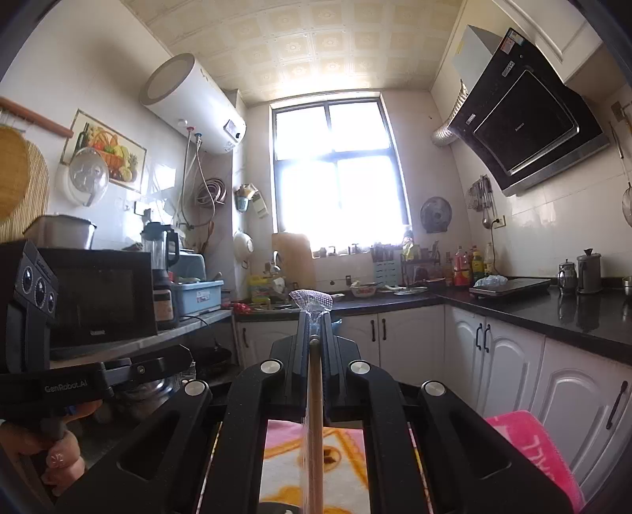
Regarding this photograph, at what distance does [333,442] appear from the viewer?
43.5cm

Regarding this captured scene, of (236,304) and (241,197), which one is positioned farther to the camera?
(241,197)

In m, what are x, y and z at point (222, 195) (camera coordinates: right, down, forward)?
(-0.670, -0.477, 1.658)

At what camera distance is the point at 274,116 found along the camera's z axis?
2199 millimetres

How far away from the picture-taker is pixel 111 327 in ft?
1.55

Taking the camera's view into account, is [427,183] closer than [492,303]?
No

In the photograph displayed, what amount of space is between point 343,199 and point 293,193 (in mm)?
443

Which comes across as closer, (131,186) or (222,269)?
(131,186)

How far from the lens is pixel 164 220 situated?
1.32 metres

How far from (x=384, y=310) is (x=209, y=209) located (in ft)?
4.45

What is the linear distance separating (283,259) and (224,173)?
82.9 centimetres

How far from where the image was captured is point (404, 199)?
192.8cm

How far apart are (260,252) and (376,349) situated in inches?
46.13

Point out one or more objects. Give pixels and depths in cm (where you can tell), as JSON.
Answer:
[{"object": "pink blanket", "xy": [344, 463], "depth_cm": 35.7}, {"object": "microwave", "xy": [98, 297]}, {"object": "clear plastic sleeve", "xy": [314, 415]}]

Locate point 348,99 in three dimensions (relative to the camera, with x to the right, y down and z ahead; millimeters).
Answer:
(353, -1657, 2097)

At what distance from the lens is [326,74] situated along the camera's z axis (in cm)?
175.8

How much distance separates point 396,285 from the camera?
5.889 feet

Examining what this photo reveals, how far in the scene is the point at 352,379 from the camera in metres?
0.08
